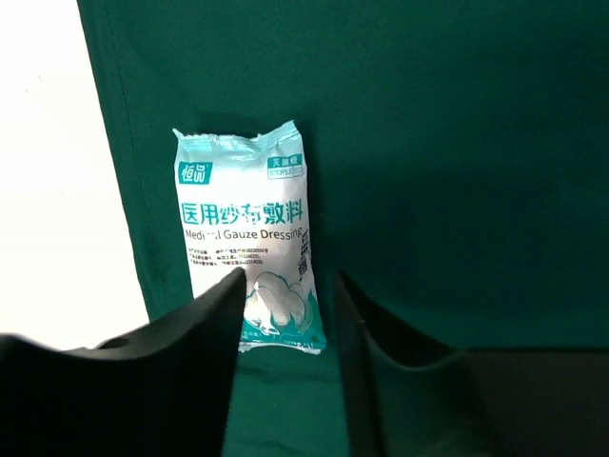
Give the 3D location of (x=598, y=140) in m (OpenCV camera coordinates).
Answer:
(0.100, -0.031, 0.124)

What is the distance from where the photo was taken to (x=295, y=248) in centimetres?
15.2

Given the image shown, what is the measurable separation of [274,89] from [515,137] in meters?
0.092

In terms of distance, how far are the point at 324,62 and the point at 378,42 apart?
21 mm

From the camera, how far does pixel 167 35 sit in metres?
0.156

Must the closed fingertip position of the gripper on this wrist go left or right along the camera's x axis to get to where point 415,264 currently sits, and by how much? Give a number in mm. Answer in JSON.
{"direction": "right", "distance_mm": 53}

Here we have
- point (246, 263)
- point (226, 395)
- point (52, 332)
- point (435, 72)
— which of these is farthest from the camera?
point (52, 332)

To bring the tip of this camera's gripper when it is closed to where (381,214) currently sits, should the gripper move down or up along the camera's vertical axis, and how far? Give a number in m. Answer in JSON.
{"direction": "up", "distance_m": 0.024}

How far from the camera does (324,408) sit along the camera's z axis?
0.195 metres

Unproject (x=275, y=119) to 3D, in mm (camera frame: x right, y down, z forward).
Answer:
(-11, -46, 153)

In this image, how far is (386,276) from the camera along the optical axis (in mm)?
161

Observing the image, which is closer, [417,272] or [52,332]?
[417,272]

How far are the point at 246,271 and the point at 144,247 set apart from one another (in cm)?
7.3

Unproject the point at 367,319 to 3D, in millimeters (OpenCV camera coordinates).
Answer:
(16, 22, 92)

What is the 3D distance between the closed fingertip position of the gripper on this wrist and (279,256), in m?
0.008

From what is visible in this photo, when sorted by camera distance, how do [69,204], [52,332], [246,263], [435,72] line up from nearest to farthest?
[435,72], [246,263], [69,204], [52,332]

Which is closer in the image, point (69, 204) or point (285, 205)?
point (285, 205)

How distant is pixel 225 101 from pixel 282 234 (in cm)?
6.2

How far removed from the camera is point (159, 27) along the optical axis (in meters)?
0.156

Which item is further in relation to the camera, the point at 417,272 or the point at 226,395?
the point at 417,272

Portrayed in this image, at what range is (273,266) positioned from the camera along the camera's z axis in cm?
15.2

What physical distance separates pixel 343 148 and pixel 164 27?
9.2 centimetres

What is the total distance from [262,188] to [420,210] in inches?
2.48

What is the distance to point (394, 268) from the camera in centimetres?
15.9

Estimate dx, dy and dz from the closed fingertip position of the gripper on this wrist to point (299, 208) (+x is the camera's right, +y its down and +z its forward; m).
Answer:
(0.004, -0.026, -0.003)

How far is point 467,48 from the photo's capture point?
127mm

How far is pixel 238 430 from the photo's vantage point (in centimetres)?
21.9
